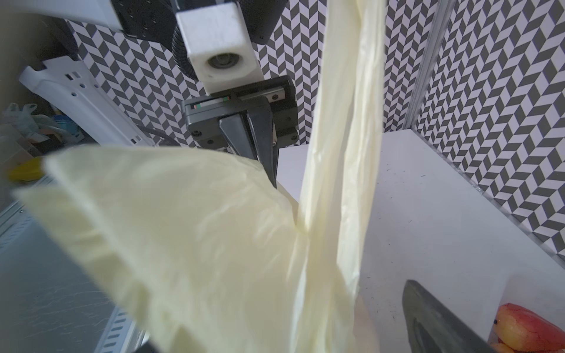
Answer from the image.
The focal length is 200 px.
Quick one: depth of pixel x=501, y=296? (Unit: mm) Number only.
346
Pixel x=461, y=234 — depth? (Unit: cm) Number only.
44.2
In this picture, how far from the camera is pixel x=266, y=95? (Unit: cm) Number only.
17.6
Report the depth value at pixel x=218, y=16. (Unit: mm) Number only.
94
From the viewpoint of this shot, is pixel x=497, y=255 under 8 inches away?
no
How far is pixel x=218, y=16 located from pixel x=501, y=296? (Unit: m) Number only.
0.533
